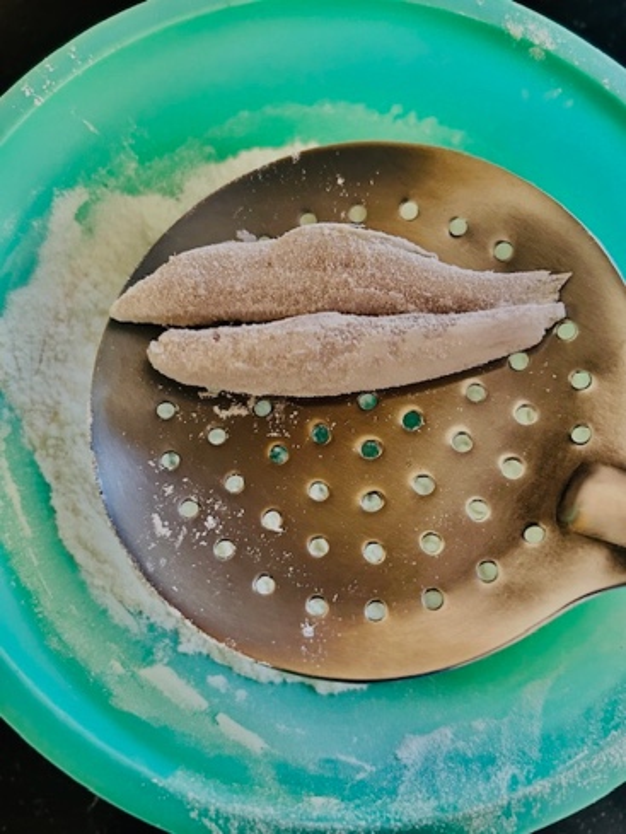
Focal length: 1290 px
### Which one is closer up, the floured fish fillet at (319,282) or pixel (244,149)? Use a full sentence.
Comparing the floured fish fillet at (319,282) and pixel (244,149), the smaller distance from the camera belongs to the floured fish fillet at (319,282).

### Find the distance between pixel (577,343) and the camera. Use a full sentence.
Pixel (577,343) sits 31.7 cm from the camera.

### Work out how far the floured fish fillet at (319,282) is from pixel (413,38). Use a full sentence.
distance from the floured fish fillet at (319,282) to pixel (413,38) is roughly 9.2 cm

### What depth would a depth sensor at the camera report for pixel (413,38)? Use a full sentence.
The distance from the camera to pixel (413,38) is 35.7 cm.

### From where this photo was taken, how far away is pixel (502,256)? Use a full sentence.
From where the picture was taken, pixel (502,256) is about 32.1 cm away.

### how far between pixel (502,256) and pixel (577,343)
Use a full sentence.
Measured point to point, pixel (502,256) and pixel (577,343) are 2.9 cm apart.

